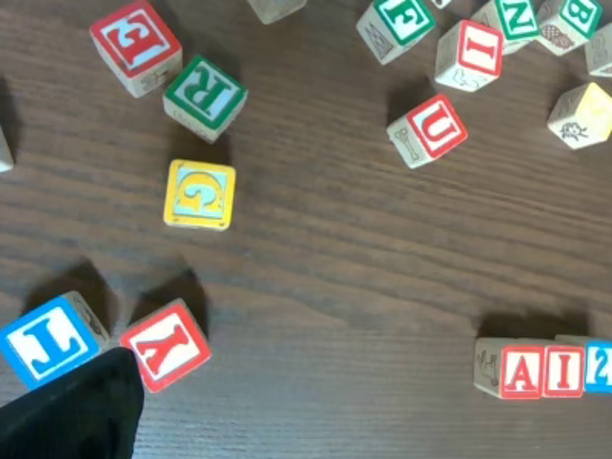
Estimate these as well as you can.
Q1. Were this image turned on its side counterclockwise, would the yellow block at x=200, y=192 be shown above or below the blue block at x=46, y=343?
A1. Above

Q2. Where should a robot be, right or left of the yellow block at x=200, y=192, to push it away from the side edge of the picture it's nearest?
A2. Left

